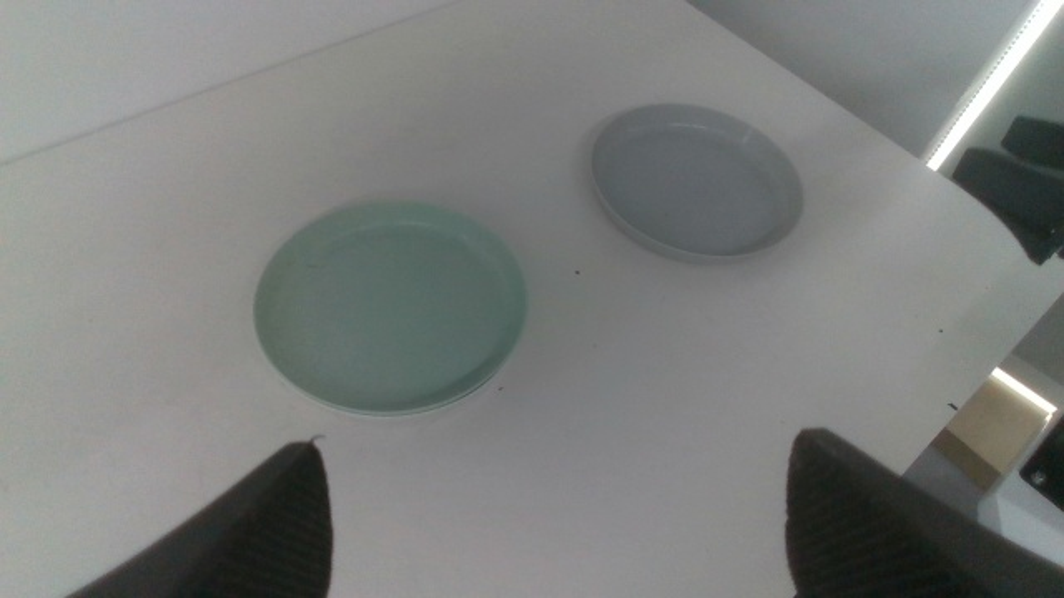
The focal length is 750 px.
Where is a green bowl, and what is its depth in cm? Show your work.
Location: (391, 303)
Edge pixels: (255, 308), (526, 308)
Apparent size = 526 - 255 = 271 px
True size ~ 18.6 cm
Distance = focal length * true size / apparent size = 750 * 18.6 / 271 = 51.5 cm
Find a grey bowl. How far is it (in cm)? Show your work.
Location: (699, 178)
Edge pixels: (594, 183), (799, 177)
Apparent size = sqrt((799 - 594)**2 + (183 - 177)**2) = 205 px
True size ~ 17.9 cm
Distance = focal length * true size / apparent size = 750 * 17.9 / 205 = 65.5 cm
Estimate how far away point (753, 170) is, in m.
0.671
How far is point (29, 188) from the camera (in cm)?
57.6
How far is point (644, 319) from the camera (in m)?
0.563
